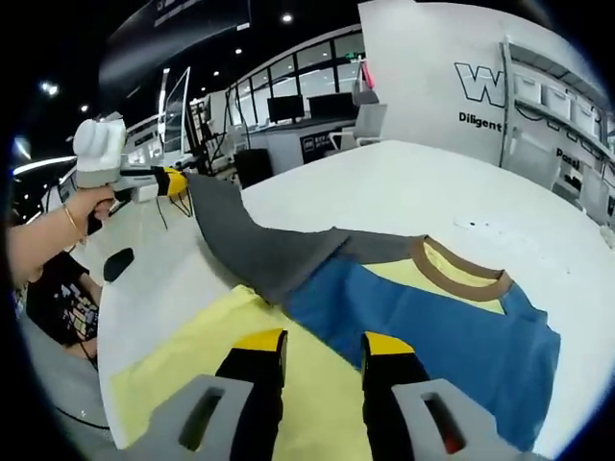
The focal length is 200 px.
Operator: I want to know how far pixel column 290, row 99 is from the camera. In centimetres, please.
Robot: 225.4 centimetres
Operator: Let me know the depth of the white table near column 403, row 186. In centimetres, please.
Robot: 39.6 centimetres
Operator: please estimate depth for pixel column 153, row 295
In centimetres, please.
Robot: 21.5 centimetres
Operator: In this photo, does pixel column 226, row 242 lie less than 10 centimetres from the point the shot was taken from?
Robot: Nope
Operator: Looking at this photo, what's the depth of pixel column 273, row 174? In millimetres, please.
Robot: 2312 millimetres
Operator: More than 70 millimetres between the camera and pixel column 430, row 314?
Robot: Yep
